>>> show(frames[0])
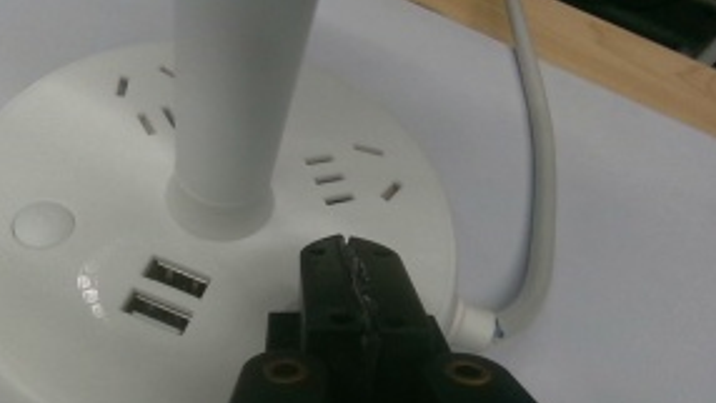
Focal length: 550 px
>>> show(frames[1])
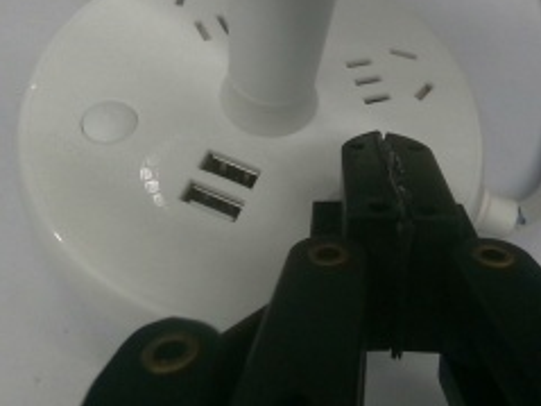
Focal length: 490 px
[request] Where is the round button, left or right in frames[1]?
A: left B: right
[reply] A
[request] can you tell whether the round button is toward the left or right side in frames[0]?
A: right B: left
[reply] B
